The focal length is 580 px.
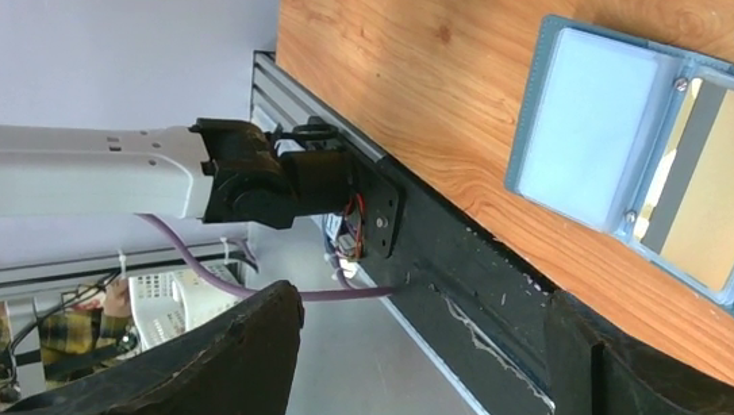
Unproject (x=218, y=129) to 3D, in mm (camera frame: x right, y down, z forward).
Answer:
(-122, -66, 510)

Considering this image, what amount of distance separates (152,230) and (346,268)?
372 mm

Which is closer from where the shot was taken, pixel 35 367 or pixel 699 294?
pixel 699 294

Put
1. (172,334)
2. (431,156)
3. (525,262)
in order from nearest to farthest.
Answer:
(525,262) → (431,156) → (172,334)

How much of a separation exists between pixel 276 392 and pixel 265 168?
38.0 cm

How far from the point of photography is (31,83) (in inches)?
27.86

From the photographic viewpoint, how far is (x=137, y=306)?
3.913 feet

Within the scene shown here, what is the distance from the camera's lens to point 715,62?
24.6 cm

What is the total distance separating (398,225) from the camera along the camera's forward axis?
0.509 metres

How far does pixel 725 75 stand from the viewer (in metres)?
0.237

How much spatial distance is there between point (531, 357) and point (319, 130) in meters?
0.344

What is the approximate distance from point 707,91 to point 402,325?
0.342m

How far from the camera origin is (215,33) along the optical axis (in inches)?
30.40

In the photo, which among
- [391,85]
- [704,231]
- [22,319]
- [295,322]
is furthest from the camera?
[22,319]

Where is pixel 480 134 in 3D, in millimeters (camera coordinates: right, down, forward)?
(81, -52, 407)

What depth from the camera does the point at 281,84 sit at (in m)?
0.737

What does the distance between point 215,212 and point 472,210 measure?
0.215m

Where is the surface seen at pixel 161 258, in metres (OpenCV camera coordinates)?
(-0.291, 0.075, 0.875)

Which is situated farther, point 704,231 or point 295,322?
point 704,231

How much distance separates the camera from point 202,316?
92.7 centimetres

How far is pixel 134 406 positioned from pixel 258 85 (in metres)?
0.765

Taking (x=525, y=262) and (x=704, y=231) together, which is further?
(x=525, y=262)

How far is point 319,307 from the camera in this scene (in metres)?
0.696
